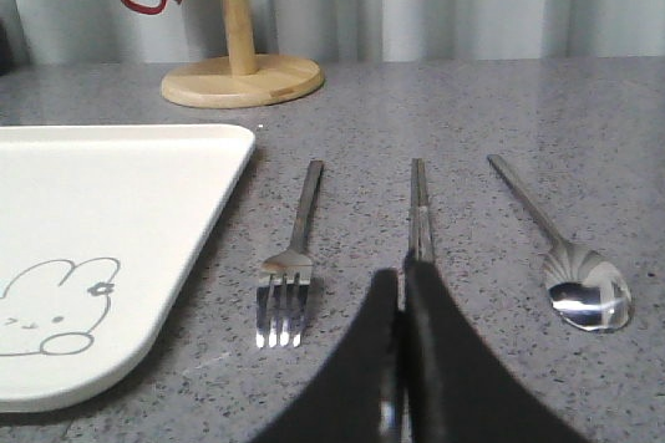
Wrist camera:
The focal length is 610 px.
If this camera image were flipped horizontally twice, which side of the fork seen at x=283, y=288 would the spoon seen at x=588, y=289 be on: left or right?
right

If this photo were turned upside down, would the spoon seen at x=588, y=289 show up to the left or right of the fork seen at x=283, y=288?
left

